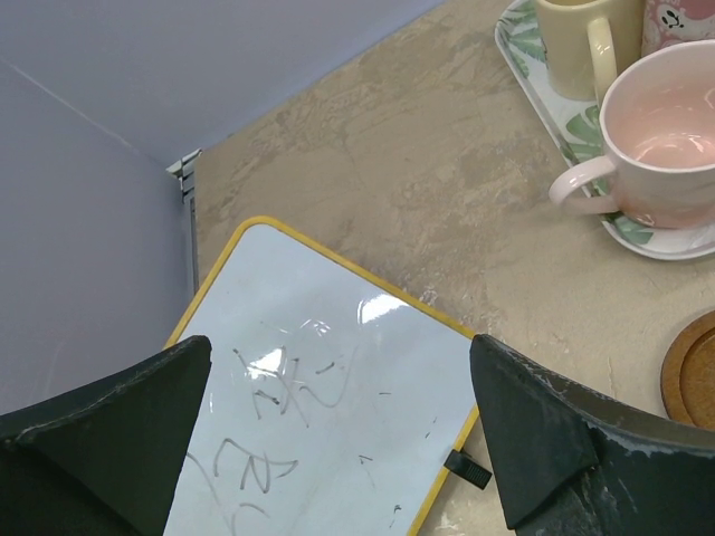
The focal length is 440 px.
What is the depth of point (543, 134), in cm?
38.2
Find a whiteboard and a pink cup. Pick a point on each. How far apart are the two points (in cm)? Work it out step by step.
Whiteboard: at (339, 402), depth ≈ 29.7 cm
Pink cup: at (656, 120), depth ≈ 30.2 cm
Offset in the image plane ≈ 29.7 cm
Depth offset = 30.2 − 29.7 = 0.5 cm
Total distance = √(offset in the image plane² + depth offset²) = √(29.7² + 0.5²) = 29.7 cm
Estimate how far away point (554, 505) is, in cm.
8.5
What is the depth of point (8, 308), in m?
0.364
